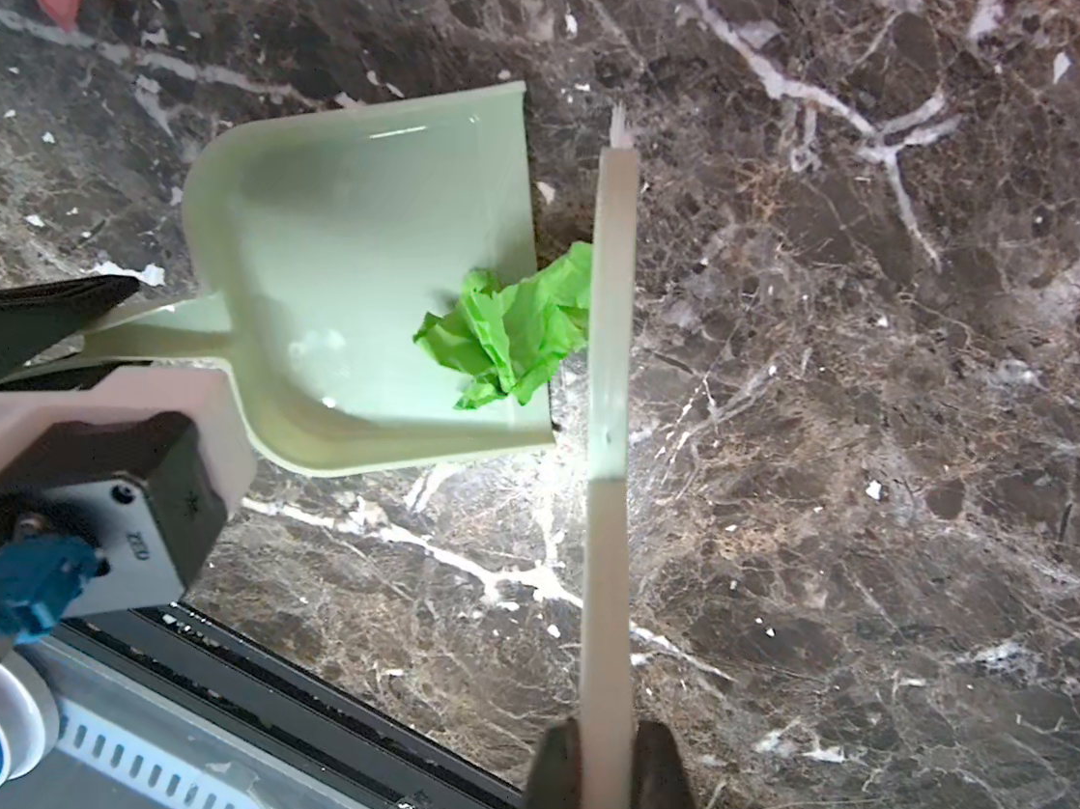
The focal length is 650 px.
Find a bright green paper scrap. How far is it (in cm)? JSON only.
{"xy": [505, 337], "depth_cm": 24.1}
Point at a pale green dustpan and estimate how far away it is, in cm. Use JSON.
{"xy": [345, 212], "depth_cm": 25.3}
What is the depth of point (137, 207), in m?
0.267
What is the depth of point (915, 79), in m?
0.227
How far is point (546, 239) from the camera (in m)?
0.256
